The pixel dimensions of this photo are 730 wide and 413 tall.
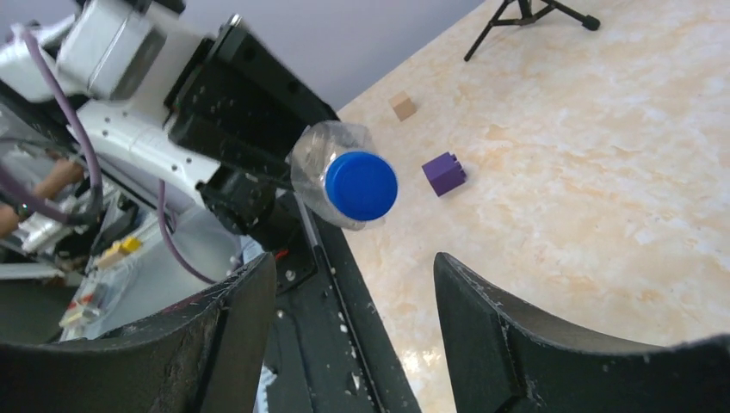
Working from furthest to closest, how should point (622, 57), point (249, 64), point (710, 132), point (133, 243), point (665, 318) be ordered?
point (133, 243), point (622, 57), point (710, 132), point (665, 318), point (249, 64)

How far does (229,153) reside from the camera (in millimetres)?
224

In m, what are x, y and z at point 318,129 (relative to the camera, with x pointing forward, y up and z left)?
(0.207, 0.044, 0.026)

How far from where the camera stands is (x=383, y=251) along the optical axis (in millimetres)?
461

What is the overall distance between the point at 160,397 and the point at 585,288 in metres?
0.341

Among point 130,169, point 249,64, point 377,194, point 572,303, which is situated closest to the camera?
point 377,194

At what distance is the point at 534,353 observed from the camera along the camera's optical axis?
0.064 metres

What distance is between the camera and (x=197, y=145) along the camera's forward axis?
21.3 cm

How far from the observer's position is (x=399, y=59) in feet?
2.576

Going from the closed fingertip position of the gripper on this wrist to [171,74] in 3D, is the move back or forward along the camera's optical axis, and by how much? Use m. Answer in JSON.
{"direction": "forward", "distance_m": 0.057}

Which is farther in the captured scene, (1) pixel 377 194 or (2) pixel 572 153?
(2) pixel 572 153

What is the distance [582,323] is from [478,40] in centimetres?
46.6

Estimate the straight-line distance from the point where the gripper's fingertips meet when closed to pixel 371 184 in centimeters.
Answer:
3.3

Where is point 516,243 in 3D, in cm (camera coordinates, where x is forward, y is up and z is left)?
(37.5, -3.5, -15.3)

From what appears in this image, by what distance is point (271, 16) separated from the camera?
66.1 cm

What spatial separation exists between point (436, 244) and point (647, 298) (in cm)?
19.9

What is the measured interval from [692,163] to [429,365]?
0.302 meters

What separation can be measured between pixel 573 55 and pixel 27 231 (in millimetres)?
1517

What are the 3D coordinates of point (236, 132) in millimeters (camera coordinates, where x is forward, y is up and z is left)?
(240, 49, 83)

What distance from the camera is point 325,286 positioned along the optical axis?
470 mm

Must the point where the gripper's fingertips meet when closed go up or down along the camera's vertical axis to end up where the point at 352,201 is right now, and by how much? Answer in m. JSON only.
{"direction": "up", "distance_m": 0.024}

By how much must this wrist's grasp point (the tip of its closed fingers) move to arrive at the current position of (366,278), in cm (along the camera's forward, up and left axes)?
(30.1, -6.3, -0.5)

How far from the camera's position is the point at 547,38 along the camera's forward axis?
0.545 m

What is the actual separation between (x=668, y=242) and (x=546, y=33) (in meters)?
0.384

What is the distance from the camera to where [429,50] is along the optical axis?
700mm

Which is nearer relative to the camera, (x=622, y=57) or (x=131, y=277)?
(x=622, y=57)

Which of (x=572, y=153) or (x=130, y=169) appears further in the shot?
(x=130, y=169)
